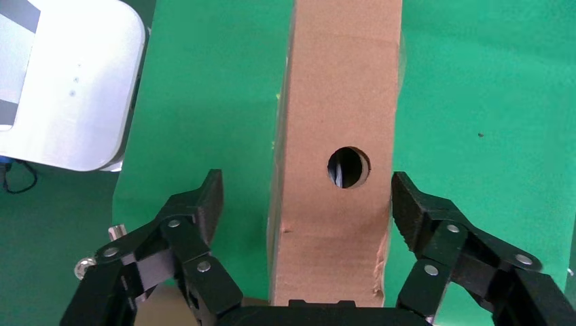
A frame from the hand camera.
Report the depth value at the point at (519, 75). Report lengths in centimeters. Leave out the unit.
37.9
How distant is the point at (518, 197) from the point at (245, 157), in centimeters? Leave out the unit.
34.9
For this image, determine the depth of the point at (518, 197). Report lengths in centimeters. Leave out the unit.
37.2
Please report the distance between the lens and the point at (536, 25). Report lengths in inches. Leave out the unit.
15.0
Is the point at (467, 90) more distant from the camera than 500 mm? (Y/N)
N
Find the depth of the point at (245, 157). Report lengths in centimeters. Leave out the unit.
37.1
